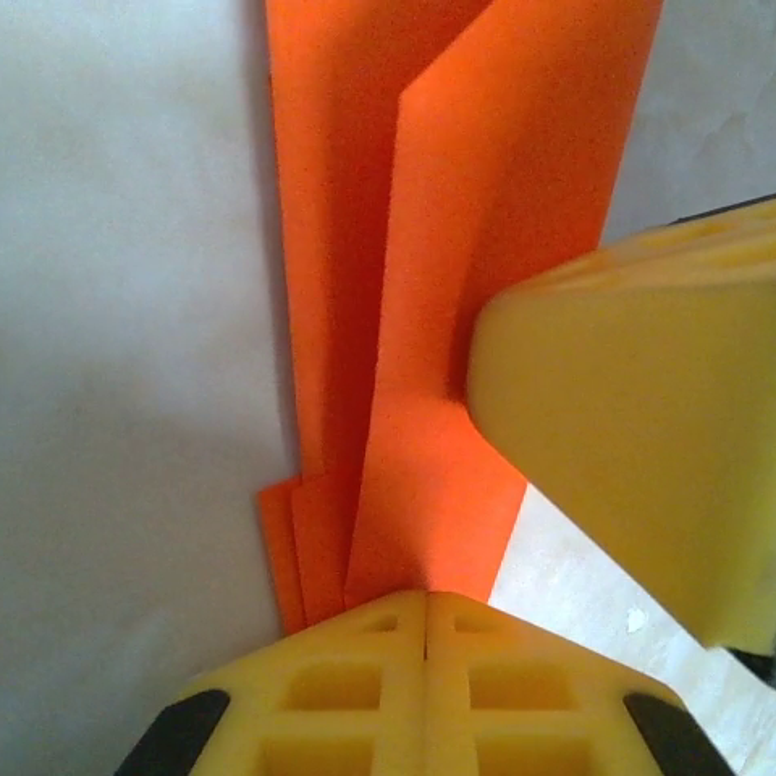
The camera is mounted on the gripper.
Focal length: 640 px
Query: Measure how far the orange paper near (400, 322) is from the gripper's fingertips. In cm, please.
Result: approximately 4.9 centimetres
